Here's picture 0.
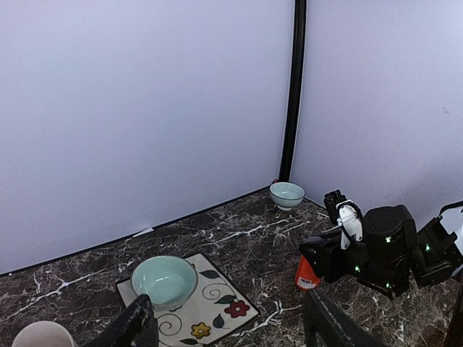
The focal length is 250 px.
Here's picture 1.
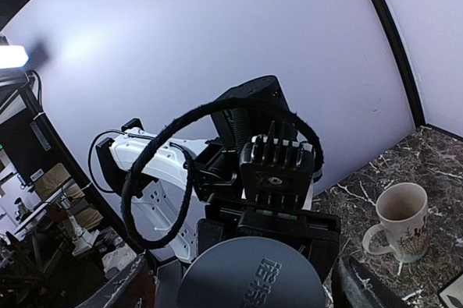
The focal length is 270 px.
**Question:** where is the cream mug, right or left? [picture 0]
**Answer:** Left

